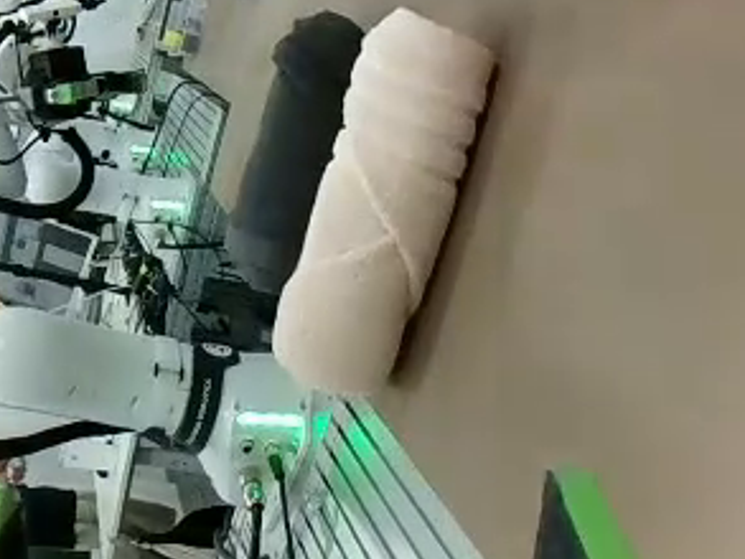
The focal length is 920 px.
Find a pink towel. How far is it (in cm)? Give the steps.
Location: (392, 196)
Edges: (324, 393), (439, 24)
Size in the image = sqrt((439 - 324)^2 + (393 - 24)^2) = 387 px
Real size ≈ 21.7 cm
Depth = focal length * real size / size in the image = 920 * 21.7 / 387 = 51.6 cm
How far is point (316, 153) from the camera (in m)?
0.669
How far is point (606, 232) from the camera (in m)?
0.385
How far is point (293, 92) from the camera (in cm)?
66.8
